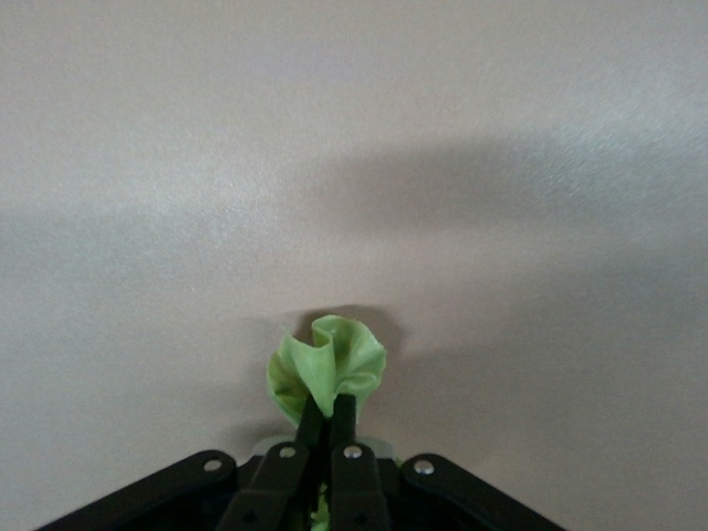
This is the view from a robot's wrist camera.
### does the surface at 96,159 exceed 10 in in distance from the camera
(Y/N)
N.

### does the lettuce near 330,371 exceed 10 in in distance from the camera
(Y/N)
N.

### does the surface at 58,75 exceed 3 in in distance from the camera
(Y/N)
Y.

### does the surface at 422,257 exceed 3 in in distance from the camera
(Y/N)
Y.

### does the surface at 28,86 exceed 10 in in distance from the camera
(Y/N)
N.

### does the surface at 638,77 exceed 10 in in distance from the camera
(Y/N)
N.

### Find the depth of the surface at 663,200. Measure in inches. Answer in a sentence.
The surface at 663,200 sits 6.1 in from the camera.

